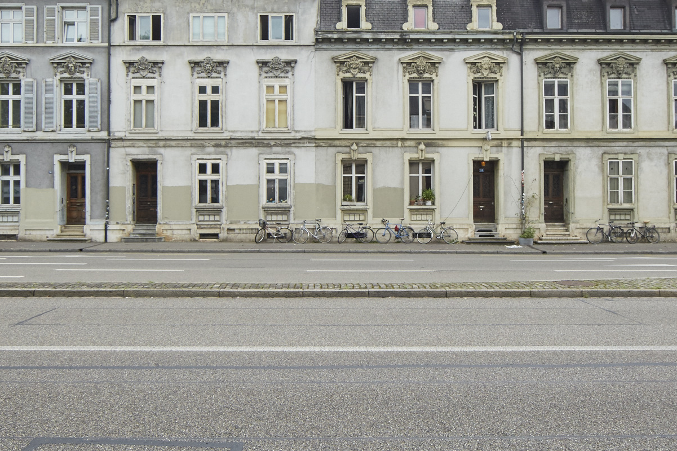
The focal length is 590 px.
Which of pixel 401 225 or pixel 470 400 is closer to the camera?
pixel 470 400

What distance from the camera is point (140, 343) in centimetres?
700

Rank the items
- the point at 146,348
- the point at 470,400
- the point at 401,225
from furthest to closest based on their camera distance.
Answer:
the point at 401,225, the point at 146,348, the point at 470,400

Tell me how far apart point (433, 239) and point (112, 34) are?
16.9m

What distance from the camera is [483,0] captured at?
1021 inches

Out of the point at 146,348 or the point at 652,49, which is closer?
the point at 146,348

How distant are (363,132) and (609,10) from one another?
41.3ft

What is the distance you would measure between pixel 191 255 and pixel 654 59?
21884 mm

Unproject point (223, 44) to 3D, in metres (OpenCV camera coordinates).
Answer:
(-5.10, -8.11, 26.10)

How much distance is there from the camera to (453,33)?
84.4 ft

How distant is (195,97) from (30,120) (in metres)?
7.36

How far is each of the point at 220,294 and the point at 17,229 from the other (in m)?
20.1

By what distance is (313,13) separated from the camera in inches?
1023

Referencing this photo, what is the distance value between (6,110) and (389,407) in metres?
27.5

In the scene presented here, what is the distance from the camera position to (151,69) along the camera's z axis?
1034 inches

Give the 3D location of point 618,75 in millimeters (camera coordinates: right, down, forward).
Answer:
(12739, -6859, 25915)

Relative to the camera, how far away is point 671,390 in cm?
507

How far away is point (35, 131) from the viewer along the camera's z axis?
1045 inches

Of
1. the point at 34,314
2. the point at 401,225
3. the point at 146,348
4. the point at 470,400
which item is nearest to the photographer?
the point at 470,400

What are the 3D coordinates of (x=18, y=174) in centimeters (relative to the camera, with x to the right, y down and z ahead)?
(-1418, -231, 2667)

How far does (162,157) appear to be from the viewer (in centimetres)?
2639

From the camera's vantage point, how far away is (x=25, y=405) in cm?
488

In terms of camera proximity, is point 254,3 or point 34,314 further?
point 254,3
